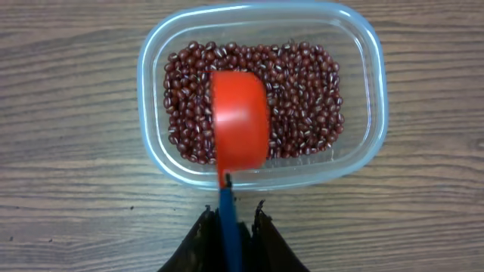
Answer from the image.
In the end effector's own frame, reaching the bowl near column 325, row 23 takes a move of six centimetres to the right, seven centimetres up and eleven centimetres forward.
